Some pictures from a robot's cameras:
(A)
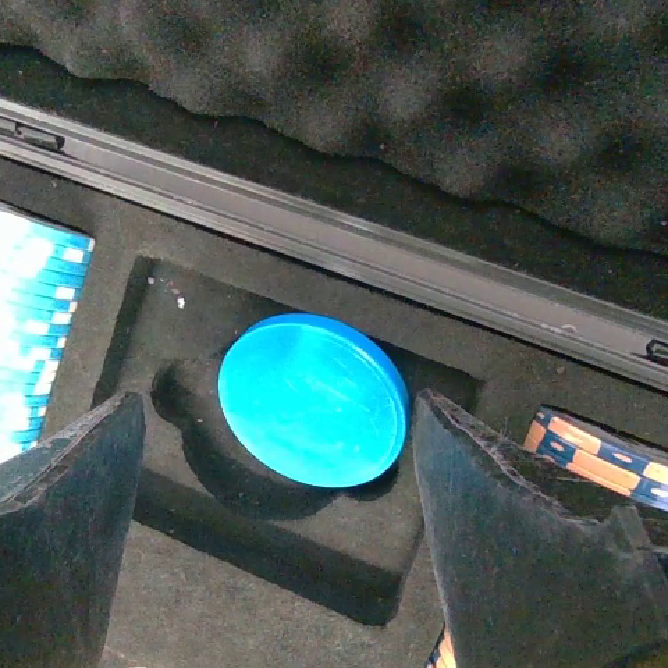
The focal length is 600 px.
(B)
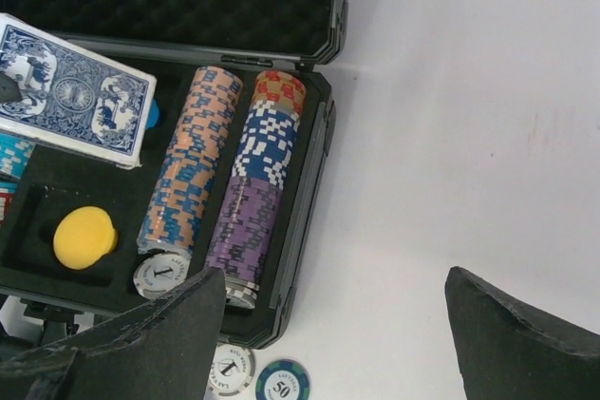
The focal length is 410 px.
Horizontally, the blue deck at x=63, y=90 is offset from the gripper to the left.
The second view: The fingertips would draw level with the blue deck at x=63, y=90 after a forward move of 14.3 cm.
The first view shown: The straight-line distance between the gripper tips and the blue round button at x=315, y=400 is 1.1 cm.
